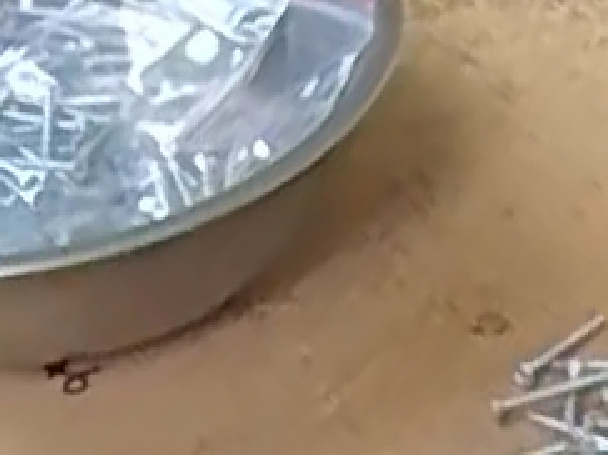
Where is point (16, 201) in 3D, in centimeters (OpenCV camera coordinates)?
(-8.2, -0.8, 44.8)

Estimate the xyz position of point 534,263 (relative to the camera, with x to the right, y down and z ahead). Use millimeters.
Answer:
(63, 10, 450)

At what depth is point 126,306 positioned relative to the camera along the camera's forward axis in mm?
428

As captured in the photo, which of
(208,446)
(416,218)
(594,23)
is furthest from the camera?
(594,23)

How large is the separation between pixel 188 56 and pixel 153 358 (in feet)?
0.324

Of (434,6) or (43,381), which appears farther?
(434,6)

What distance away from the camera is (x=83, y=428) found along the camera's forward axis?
16.06 inches

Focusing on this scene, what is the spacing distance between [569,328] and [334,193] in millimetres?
83

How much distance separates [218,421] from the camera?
1.340ft

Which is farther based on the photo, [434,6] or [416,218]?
[434,6]

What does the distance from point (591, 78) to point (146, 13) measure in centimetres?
14.3

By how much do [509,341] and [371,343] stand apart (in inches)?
1.42

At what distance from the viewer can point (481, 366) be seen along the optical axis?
0.423 metres

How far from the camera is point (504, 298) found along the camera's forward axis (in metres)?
0.440

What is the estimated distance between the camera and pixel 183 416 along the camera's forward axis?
0.409m

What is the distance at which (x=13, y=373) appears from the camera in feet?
1.390

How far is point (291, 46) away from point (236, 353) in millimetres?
106

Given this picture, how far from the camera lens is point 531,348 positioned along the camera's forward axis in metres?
0.424

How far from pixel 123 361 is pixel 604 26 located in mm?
215

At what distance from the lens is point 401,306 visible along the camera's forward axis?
44.4 centimetres

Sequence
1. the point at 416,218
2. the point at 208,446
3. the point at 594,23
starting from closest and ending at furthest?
the point at 208,446
the point at 416,218
the point at 594,23

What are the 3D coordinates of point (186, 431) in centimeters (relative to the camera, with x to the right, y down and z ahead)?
(-3.0, 5.2, 40.4)
